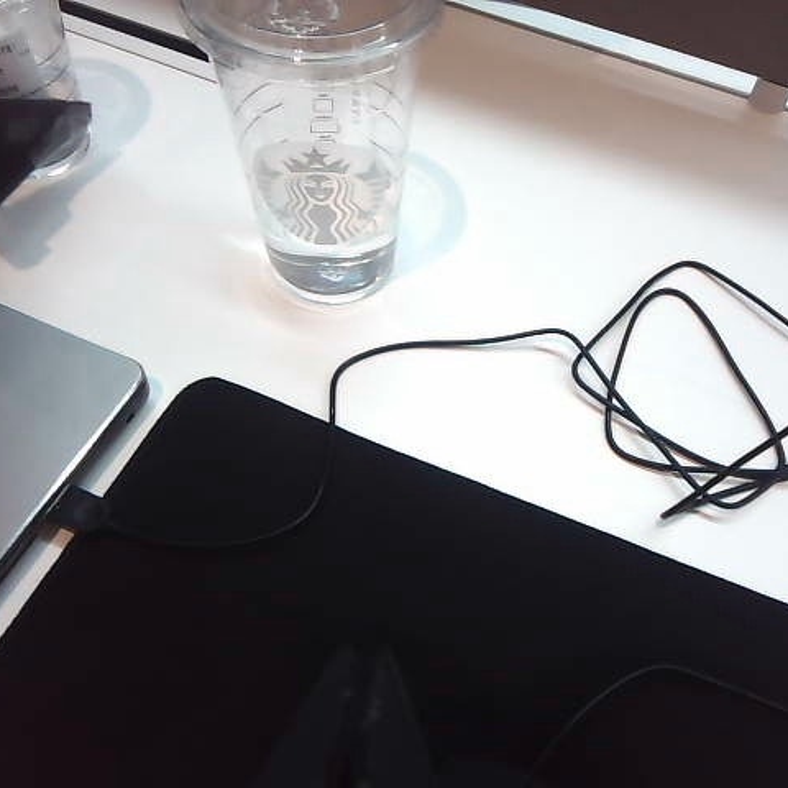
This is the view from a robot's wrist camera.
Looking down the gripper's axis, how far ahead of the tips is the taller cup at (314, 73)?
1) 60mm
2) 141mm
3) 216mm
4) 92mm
3
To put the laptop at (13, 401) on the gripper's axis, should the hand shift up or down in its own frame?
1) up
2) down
2
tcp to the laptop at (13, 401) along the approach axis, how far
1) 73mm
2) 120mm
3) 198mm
3
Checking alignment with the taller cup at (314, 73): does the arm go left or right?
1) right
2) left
2
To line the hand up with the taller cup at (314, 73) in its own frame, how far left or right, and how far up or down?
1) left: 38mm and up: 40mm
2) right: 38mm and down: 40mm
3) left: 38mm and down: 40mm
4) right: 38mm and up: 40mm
1
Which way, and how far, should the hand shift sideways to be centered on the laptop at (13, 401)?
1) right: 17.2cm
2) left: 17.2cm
2
